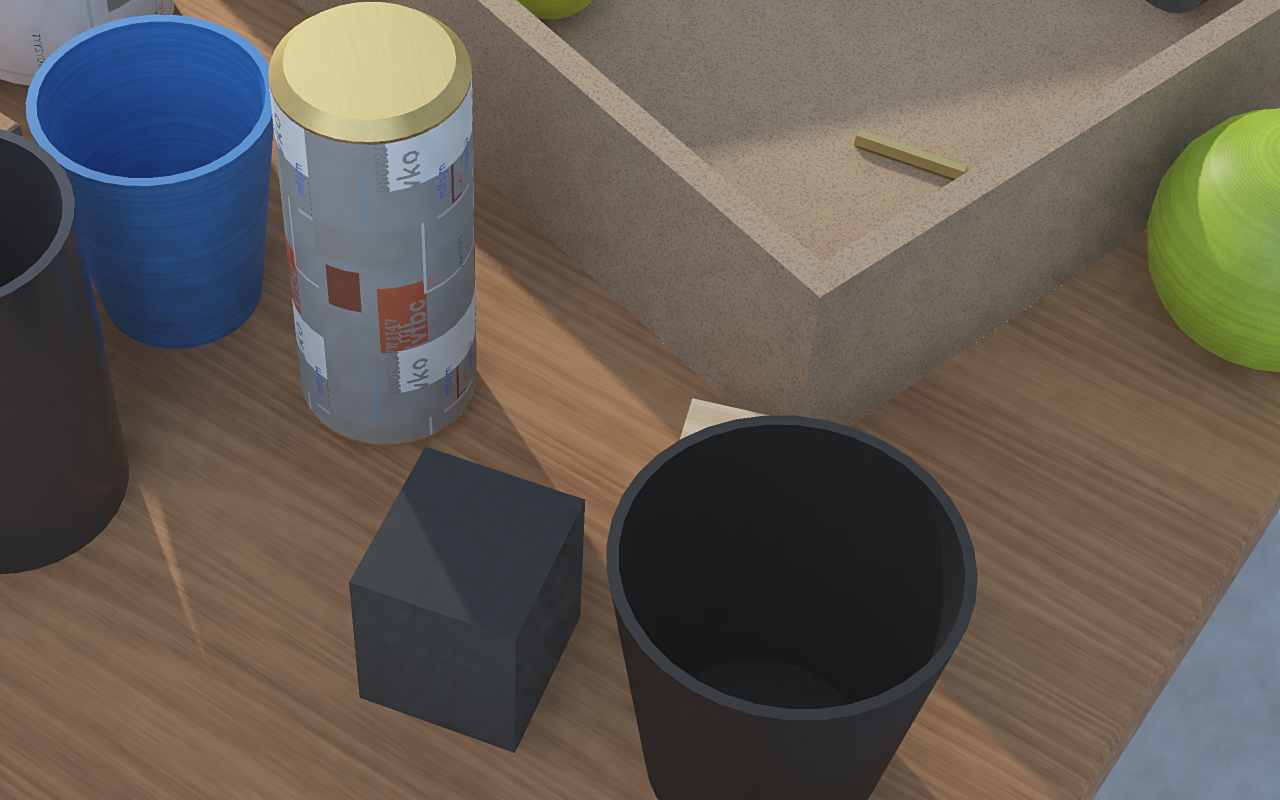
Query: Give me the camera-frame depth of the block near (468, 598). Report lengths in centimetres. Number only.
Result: 59.6
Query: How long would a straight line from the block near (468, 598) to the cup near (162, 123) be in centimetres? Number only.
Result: 20.7
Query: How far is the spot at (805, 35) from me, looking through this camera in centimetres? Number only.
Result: 81.6
